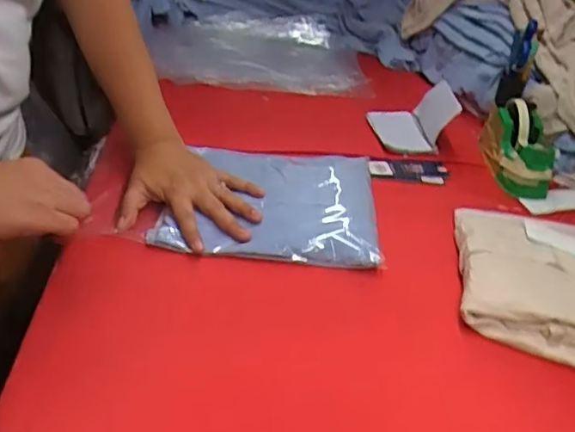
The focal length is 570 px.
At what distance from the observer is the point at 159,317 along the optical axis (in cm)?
62.8

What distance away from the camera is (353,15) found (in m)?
1.26

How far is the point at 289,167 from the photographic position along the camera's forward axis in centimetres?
75.8

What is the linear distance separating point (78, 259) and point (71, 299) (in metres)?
0.04

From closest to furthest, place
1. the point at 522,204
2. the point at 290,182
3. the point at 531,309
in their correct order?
the point at 531,309 → the point at 290,182 → the point at 522,204

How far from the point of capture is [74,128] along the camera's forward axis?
127.6 cm

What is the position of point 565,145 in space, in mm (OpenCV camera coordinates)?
(405, -102, 831)

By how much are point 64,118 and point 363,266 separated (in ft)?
2.87

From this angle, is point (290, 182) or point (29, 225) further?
point (290, 182)

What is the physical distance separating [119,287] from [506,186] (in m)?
0.56

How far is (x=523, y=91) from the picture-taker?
2.904 ft

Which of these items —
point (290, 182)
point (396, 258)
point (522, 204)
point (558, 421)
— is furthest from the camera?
point (522, 204)

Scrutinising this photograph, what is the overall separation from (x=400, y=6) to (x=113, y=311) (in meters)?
1.02

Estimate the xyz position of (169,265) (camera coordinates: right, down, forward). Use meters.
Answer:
(-0.130, 0.055, 0.631)

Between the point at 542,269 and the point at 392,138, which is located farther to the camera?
the point at 392,138

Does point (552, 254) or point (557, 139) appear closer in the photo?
point (552, 254)

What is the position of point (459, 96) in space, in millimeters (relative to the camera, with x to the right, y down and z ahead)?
(304, -211, 1013)

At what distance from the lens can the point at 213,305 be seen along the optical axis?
2.067 ft

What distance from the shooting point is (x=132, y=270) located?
2.051ft

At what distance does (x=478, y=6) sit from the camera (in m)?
1.05

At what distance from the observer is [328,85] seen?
3.563ft

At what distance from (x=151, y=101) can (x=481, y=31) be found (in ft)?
2.26

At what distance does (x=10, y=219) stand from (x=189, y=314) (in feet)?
0.69
